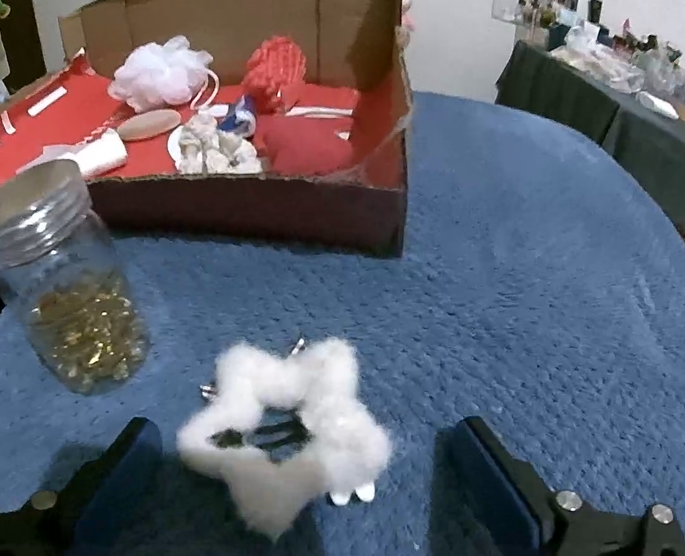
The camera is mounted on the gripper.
(1) Where in the image can you see the blanket?
Solution: (x=521, y=287)
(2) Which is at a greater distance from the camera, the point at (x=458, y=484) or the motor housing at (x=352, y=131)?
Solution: Not in frame
(3) Point to a white fluffy star-shaped clip, then give the depth in m.
Solution: (x=286, y=431), 0.108 m
(4) Could you work out the distance between the point at (x=186, y=212) and the cardboard box at (x=255, y=207)? (Unit: m) Just the number.
Solution: 0.035
